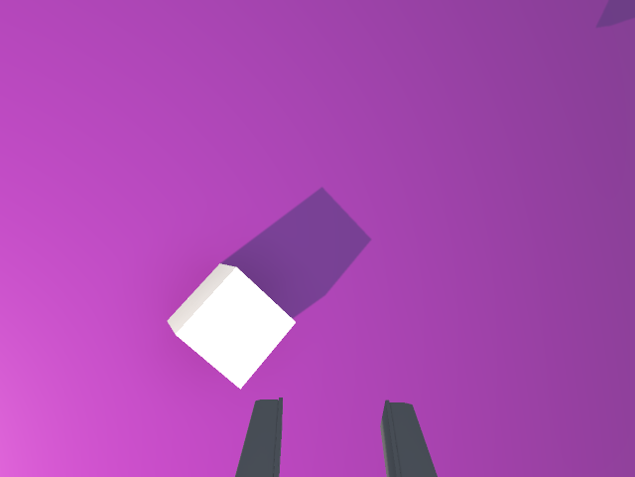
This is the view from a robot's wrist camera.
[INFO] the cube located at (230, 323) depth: 23.9 cm
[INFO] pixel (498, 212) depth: 35.7 cm
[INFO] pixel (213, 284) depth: 24.9 cm
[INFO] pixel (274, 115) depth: 29.3 cm
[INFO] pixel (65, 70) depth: 25.1 cm
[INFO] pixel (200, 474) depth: 27.5 cm
